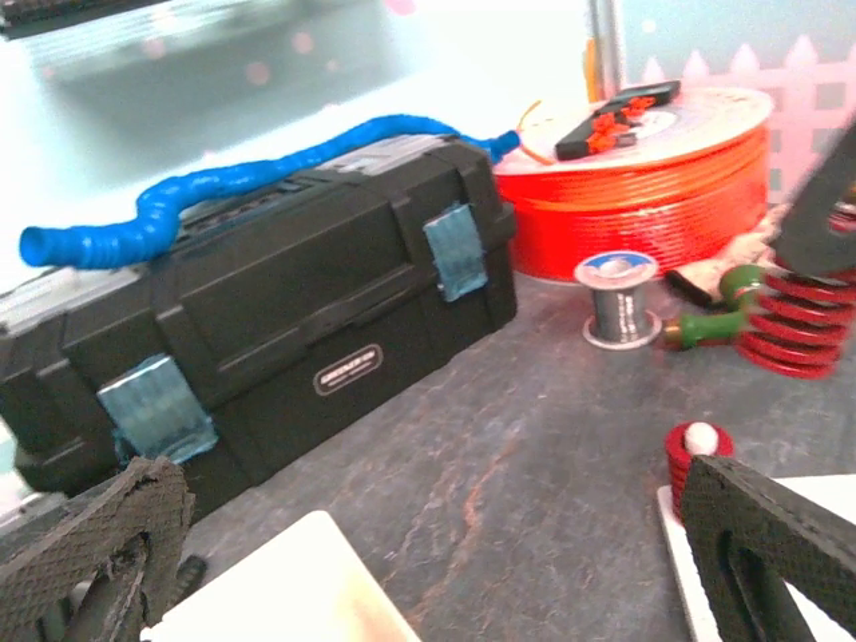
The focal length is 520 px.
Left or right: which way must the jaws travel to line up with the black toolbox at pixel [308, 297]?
left
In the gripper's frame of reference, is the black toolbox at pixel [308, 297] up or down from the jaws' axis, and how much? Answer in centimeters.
down by 7.6 cm
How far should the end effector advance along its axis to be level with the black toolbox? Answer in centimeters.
around 28.6 cm
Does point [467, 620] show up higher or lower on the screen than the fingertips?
lower
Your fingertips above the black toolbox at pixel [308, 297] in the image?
no
